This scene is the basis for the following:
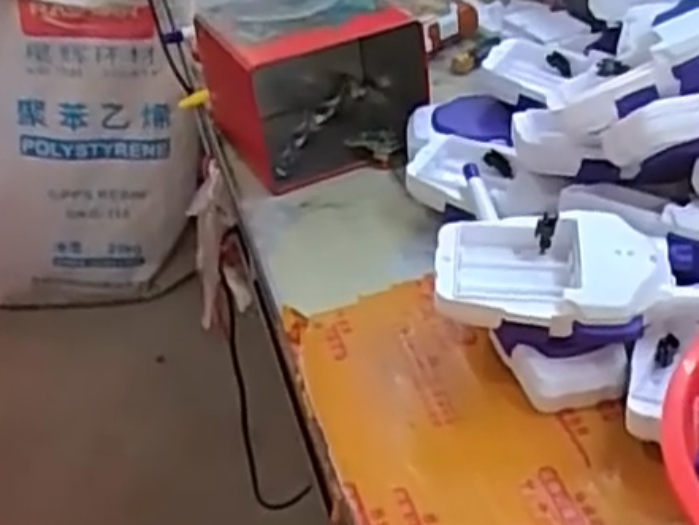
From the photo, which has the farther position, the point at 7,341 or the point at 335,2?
the point at 7,341

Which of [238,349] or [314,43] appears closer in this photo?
[314,43]

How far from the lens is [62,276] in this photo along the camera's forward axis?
5.569 feet

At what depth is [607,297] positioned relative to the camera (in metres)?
0.443

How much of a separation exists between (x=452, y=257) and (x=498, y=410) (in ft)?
0.255

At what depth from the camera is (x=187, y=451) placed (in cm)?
135.9

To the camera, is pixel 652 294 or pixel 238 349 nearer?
pixel 652 294

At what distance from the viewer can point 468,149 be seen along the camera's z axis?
0.616 meters

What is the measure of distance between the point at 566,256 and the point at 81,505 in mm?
1055

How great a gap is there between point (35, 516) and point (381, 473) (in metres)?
1.067

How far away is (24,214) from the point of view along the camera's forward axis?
5.230 feet

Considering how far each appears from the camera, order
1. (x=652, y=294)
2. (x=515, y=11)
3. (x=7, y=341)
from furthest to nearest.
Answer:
1. (x=7, y=341)
2. (x=515, y=11)
3. (x=652, y=294)

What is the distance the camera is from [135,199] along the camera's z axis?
161.0cm

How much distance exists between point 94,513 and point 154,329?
0.438 meters

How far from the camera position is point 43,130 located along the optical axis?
4.941ft

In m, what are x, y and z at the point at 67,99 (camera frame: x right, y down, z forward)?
(-0.407, -0.238, 1.500)

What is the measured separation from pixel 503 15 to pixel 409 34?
170mm

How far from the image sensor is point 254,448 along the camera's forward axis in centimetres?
96.7

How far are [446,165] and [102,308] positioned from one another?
1256 mm

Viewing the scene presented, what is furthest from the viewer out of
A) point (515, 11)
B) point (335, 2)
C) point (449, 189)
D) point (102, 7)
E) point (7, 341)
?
point (7, 341)

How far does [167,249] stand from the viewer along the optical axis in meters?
1.652

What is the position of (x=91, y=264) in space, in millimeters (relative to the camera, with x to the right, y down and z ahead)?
(-416, 2, 1678)

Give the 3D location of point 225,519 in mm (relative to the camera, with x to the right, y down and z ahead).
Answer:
(-156, 329, 1312)
